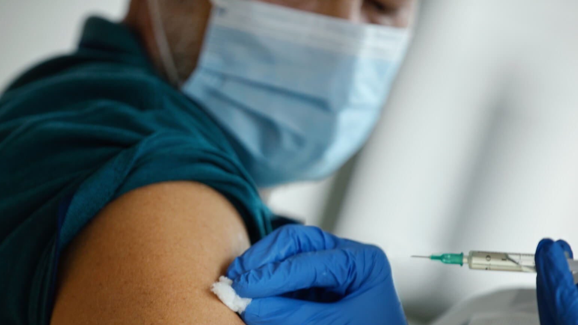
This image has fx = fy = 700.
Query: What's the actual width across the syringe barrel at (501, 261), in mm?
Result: 11 millimetres.
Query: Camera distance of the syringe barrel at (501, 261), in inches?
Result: 16.1 inches.
